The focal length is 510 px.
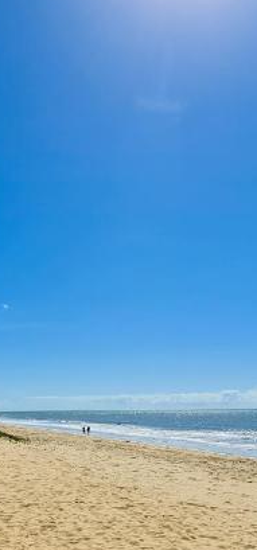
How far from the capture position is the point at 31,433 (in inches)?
1703

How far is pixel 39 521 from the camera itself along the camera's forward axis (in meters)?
8.87

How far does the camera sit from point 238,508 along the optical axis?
35.4 feet

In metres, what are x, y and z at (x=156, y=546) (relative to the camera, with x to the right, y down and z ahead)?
(0.47, 4.43, 7.37)

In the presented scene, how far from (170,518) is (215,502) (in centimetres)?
258

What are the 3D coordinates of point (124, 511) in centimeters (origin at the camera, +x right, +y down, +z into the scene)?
(-8, 516, 999)

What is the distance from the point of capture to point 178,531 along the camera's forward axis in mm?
8382

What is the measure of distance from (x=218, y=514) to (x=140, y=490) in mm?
3445

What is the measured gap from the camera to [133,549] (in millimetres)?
7206

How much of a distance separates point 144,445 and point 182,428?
39479 mm

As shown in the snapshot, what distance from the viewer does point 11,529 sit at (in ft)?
26.9

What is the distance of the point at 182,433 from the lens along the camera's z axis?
5418cm

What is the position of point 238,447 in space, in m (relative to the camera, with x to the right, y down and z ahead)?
(8.16, 13.09, 35.59)

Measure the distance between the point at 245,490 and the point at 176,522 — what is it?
5.69 m

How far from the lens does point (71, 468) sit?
57.5 feet

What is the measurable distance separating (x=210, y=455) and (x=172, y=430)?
118 ft

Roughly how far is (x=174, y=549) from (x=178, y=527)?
1.50 metres
